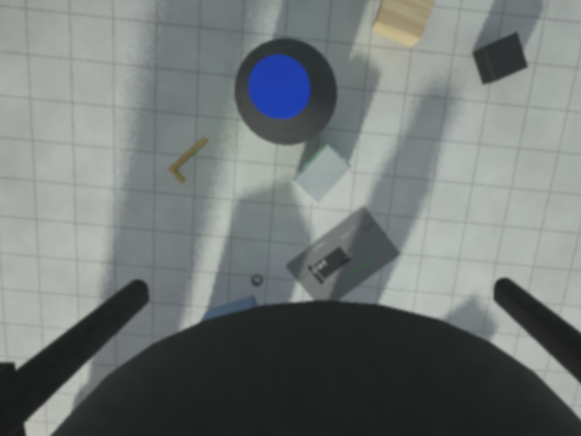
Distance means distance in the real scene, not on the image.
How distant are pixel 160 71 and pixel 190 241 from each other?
139 mm

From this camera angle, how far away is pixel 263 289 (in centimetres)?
39.2

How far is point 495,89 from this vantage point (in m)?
0.343

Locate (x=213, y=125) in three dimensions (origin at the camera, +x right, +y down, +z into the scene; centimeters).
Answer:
(-6.2, -7.4, 36.5)

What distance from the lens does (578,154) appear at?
34.9 centimetres

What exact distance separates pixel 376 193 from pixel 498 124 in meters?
0.113

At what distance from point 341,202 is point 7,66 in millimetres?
284

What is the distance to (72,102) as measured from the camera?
0.369 metres

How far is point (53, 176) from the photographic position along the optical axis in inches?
15.07

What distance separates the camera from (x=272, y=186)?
0.372 metres

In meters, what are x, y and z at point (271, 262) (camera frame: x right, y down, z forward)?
(-0.016, 0.039, 0.386)

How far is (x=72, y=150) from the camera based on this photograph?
1.237ft

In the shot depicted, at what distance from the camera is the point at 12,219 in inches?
15.48

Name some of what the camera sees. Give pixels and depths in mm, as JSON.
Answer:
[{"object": "hex key", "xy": [184, 159], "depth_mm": 368}, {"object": "card", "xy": [342, 258], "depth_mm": 380}, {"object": "bottle", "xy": [285, 91], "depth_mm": 219}, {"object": "block", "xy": [321, 173], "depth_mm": 326}]

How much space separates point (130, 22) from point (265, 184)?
161mm
